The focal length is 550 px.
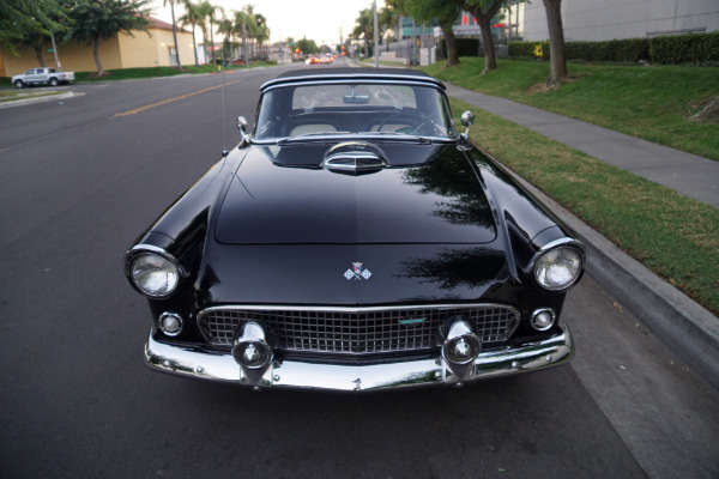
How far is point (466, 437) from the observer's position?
2492 millimetres

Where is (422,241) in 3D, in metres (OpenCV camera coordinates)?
(0.29, 0.01, 2.50)

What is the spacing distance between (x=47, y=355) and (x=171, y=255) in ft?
4.62

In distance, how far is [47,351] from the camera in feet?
10.7

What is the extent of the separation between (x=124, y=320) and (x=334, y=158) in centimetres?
180

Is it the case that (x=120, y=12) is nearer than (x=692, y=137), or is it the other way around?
(x=692, y=137)

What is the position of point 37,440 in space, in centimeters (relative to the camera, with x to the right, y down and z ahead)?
(-146, 91, 249)

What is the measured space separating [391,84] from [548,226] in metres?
2.04

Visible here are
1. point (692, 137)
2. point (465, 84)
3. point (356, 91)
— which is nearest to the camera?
point (356, 91)

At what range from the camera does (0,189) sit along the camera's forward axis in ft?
23.3

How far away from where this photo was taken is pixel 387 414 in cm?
266

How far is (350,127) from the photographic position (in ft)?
13.0

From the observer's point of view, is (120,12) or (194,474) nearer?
(194,474)

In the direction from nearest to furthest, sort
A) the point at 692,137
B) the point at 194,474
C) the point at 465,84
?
1. the point at 194,474
2. the point at 692,137
3. the point at 465,84

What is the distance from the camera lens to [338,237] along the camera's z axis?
8.16 feet

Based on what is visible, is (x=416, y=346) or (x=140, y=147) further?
(x=140, y=147)

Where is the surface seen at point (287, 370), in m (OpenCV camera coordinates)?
(-0.31, 0.56, 2.33)

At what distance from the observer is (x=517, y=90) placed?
56.6 ft

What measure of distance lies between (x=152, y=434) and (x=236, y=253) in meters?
0.93

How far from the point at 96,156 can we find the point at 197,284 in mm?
7999

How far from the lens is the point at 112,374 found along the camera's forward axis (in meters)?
3.02

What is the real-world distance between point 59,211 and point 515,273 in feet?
17.9

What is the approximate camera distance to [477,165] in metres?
3.38
